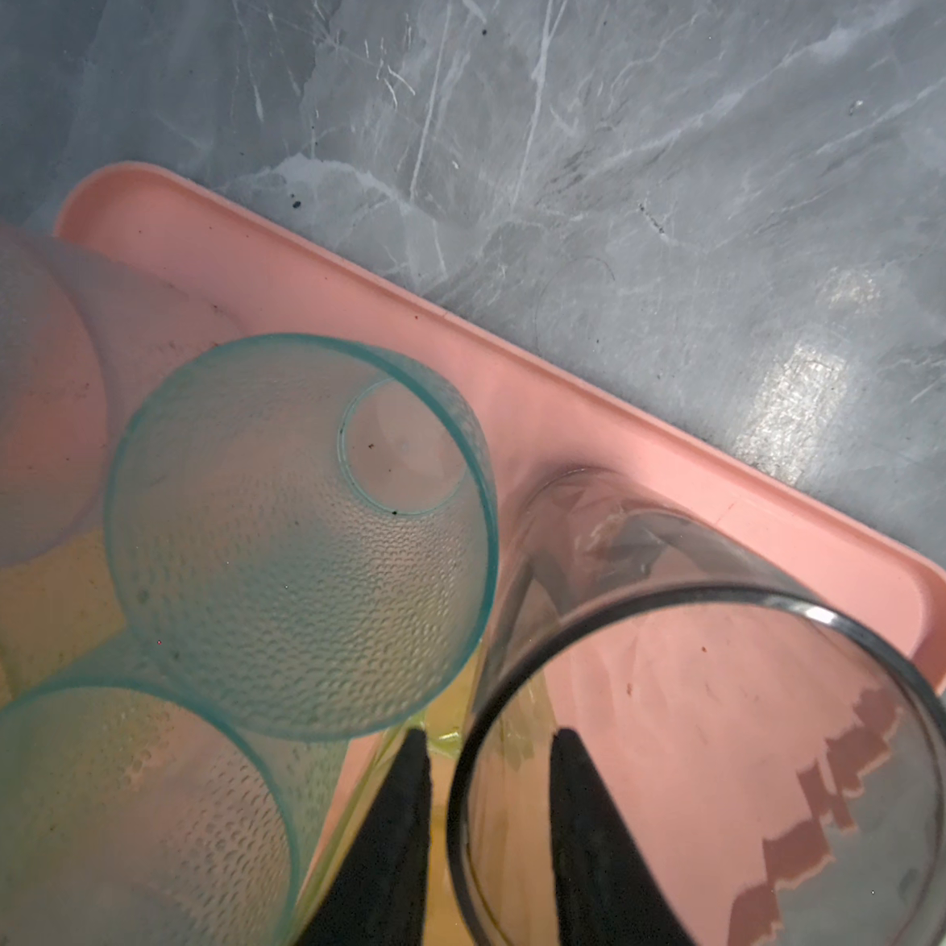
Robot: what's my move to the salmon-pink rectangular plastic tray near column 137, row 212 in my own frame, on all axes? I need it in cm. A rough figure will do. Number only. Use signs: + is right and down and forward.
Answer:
-13, -7, +16
